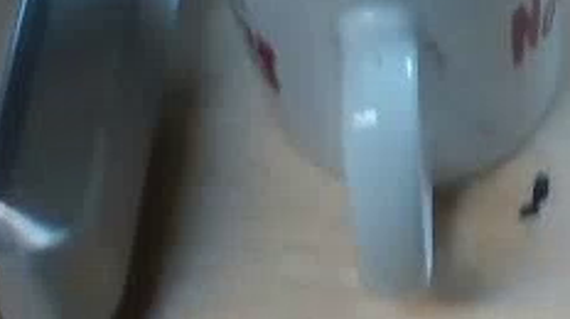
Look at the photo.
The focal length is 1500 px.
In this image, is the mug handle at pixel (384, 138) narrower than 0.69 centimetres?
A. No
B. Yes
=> A
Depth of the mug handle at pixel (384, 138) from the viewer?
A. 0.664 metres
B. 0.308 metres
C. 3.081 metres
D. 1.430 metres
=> B
